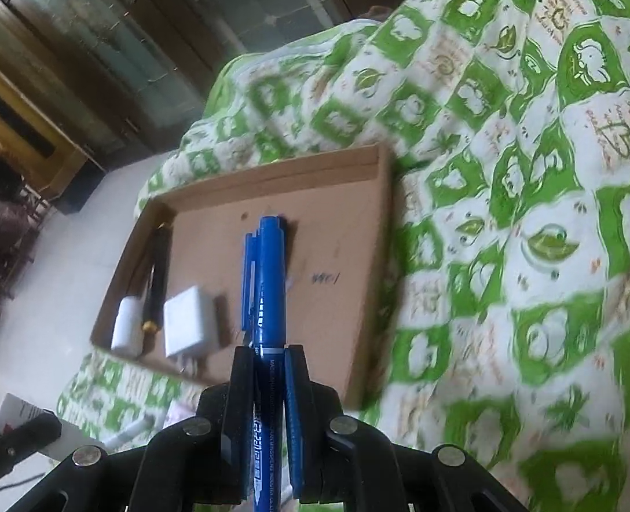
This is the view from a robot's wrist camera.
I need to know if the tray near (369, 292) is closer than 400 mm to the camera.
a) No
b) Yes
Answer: b
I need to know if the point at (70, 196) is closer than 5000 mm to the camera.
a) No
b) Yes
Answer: b
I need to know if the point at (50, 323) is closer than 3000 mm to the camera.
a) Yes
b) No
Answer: a
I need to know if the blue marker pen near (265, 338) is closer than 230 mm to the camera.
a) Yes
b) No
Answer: a
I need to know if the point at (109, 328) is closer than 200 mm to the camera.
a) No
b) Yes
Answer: a
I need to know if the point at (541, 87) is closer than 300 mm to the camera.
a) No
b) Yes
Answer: b
